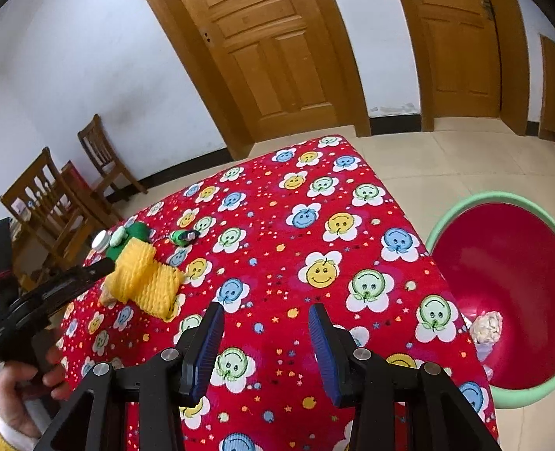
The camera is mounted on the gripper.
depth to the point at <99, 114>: 1.42 meters.
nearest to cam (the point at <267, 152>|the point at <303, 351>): The point at <303, 351>.
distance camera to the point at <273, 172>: 0.34 meters.
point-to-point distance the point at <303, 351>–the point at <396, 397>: 0.10 meters.
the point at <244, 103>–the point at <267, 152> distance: 0.42 meters.
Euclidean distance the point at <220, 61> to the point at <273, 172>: 1.50 meters.
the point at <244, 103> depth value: 1.56 meters.
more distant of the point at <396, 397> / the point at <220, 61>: The point at <220, 61>.
